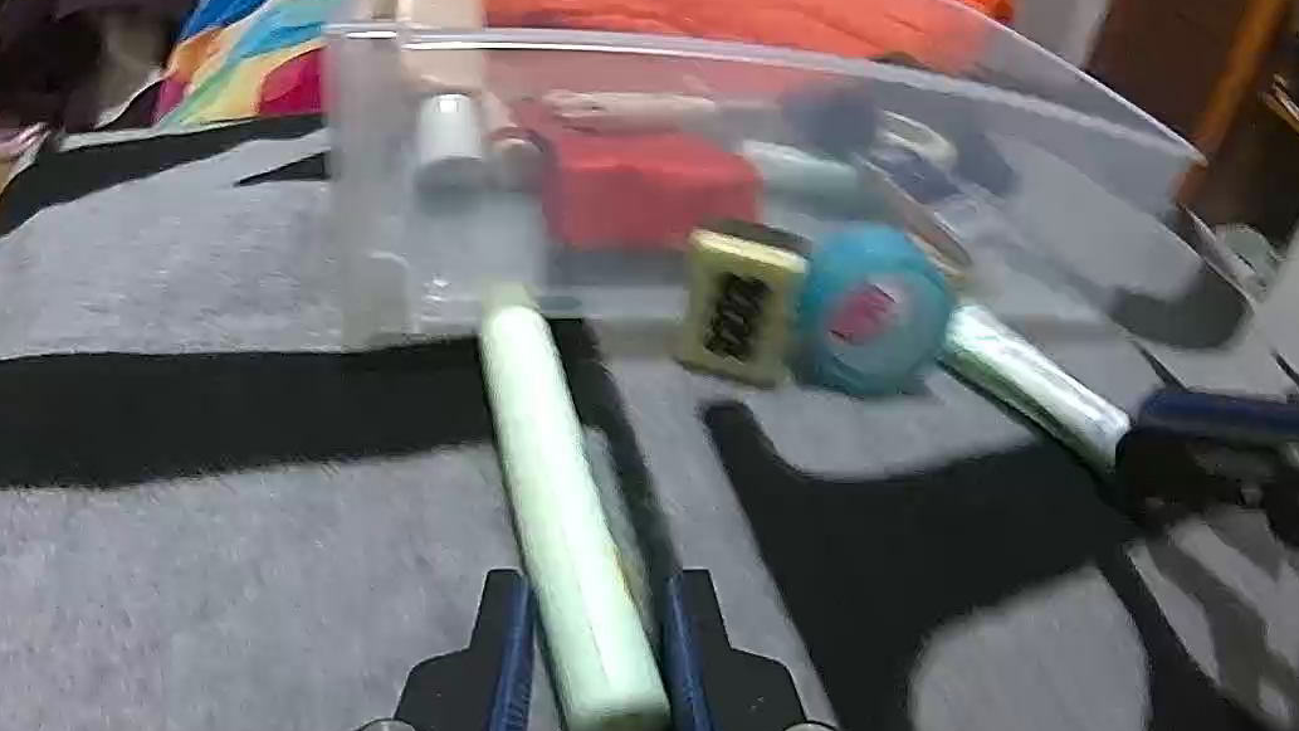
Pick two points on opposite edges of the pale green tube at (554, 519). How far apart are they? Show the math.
Physical size: about 1.5 cm
Edge pixels: (518, 528), (602, 508)
Apparent size = sqrt((602 - 518)^2 + (528 - 508)^2) = 86 px
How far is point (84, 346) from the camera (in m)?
0.155
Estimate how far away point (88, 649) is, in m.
0.107
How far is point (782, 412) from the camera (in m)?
0.177
